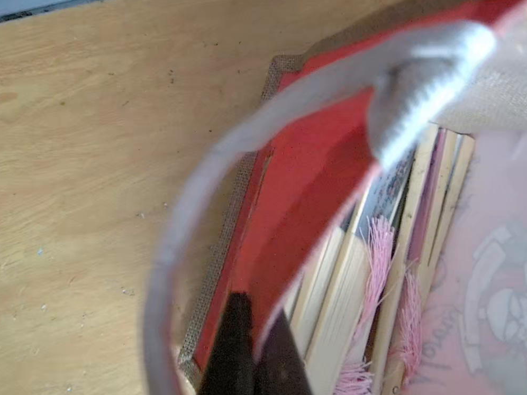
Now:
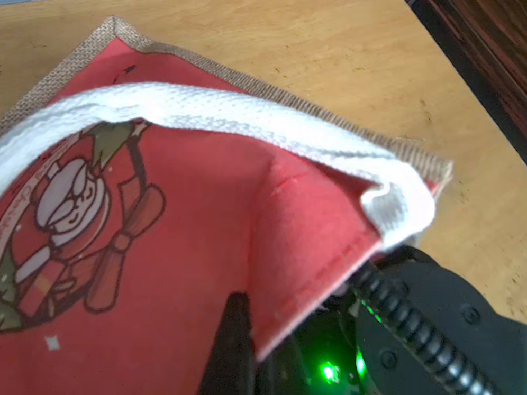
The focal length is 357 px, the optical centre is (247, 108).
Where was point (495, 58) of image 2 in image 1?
out of view
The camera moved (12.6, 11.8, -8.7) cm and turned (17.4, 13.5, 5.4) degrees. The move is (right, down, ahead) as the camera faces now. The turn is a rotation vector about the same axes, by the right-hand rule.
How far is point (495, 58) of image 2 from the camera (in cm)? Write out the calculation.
In image 1: out of view, so can't triangulate
Estimated depth ~ 59.1 cm
